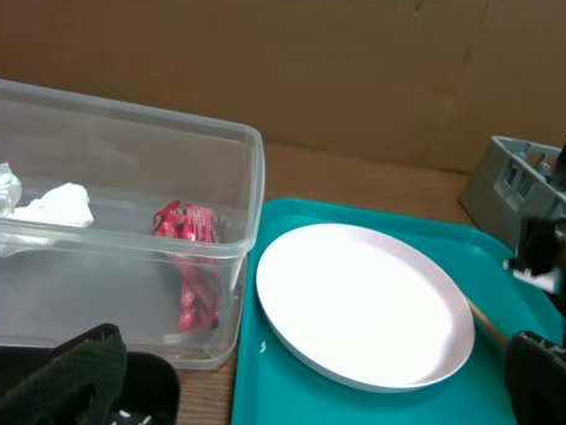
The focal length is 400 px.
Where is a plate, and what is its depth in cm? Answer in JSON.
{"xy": [366, 306], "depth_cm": 34.3}
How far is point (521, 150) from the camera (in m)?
0.56
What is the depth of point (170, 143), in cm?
35.8
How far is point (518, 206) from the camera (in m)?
0.47
